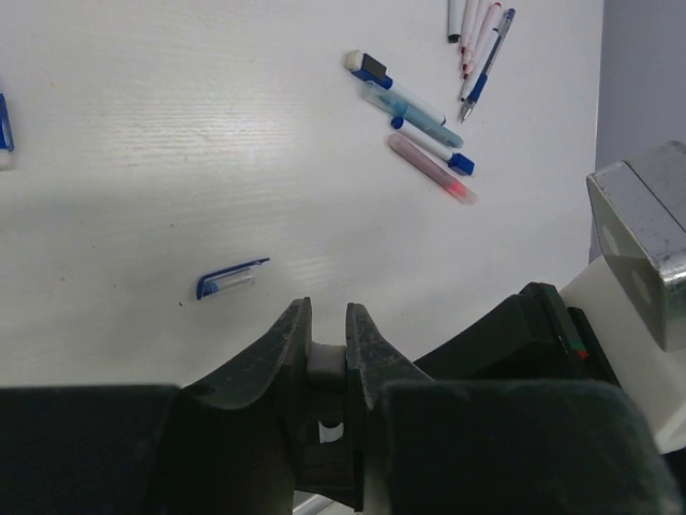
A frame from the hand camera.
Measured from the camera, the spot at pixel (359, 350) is 3.8 in away.
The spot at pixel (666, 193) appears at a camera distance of 4.0 in.
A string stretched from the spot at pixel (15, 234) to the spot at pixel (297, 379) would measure 6.4 in.
